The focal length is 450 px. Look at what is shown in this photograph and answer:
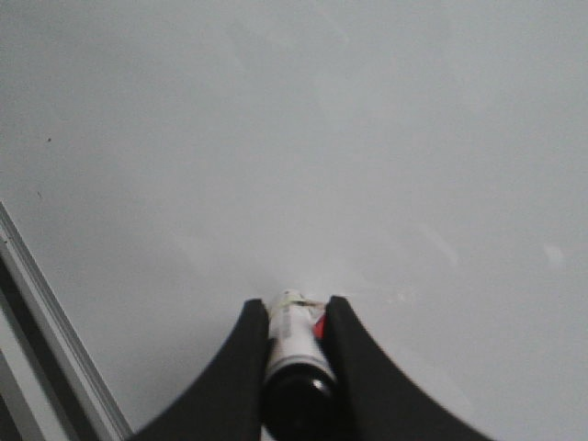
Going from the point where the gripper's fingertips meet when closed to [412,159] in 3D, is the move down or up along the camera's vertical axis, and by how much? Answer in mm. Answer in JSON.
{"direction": "up", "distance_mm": 56}

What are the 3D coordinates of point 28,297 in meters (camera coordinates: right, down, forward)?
(-0.172, 0.055, 0.290)

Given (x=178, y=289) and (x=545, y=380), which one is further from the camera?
(x=178, y=289)

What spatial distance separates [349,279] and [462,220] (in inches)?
2.29

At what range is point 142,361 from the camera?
256mm

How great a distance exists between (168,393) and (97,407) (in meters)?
0.046

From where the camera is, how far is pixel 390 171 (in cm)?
21.4

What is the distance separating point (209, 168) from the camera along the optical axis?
0.816 ft

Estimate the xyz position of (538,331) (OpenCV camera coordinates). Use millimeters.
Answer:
(101, 50, 190)

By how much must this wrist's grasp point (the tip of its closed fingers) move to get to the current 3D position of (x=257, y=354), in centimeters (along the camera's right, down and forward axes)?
(-0.8, -0.5, -3.2)

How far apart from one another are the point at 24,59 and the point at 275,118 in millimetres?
219

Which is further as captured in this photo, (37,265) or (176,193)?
(37,265)

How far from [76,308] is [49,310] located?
0.020 m

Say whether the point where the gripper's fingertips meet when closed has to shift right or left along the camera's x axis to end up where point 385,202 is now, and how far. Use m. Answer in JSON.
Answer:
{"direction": "right", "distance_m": 0.041}

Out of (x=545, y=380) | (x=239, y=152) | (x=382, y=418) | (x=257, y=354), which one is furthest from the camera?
(x=239, y=152)

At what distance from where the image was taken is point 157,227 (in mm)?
260

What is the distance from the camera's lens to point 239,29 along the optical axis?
0.250 metres

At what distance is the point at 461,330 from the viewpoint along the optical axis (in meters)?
0.200

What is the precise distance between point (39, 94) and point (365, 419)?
0.336 metres

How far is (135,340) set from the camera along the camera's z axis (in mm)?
259

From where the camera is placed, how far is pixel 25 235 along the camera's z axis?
30.5 centimetres

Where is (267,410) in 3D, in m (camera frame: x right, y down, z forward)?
(-0.005, 0.035, 0.079)

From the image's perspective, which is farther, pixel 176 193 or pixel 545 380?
pixel 176 193

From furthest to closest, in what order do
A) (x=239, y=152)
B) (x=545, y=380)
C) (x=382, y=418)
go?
(x=239, y=152), (x=545, y=380), (x=382, y=418)

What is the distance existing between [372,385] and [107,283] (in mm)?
234

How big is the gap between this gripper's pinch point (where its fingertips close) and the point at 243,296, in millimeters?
121

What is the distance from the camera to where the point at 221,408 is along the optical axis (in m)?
0.069
